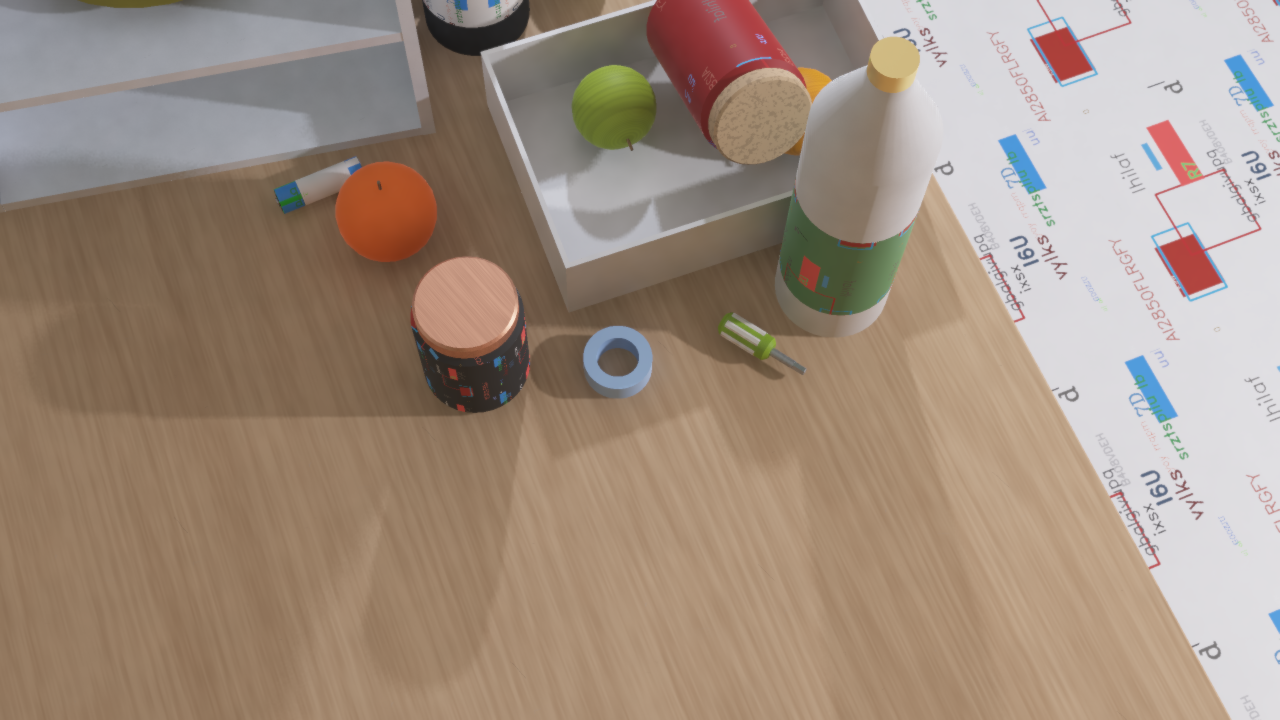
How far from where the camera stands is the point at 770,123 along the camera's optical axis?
1.18 meters

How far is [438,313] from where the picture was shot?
3.643ft

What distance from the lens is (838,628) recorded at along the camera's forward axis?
114.0 cm

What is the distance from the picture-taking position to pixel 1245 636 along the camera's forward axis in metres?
1.77

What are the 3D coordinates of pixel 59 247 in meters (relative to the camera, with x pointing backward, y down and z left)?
(-1.253, -0.088, 0.454)

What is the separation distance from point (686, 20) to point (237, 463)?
471 millimetres

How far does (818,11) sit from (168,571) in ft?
2.27

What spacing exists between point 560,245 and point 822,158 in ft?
0.77

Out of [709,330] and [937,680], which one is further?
[709,330]

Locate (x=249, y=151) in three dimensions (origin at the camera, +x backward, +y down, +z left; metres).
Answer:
(-1.278, -0.166, 0.311)

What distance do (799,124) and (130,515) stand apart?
1.863ft

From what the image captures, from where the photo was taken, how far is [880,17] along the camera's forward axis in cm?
209.4

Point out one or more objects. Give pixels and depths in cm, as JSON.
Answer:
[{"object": "battery", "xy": [315, 185], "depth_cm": 125.6}]

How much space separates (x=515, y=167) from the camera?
1.26 metres

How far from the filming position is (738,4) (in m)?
1.22

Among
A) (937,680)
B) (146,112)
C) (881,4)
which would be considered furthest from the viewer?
(881,4)

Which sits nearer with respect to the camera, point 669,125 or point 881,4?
point 669,125

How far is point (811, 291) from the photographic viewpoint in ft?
3.85
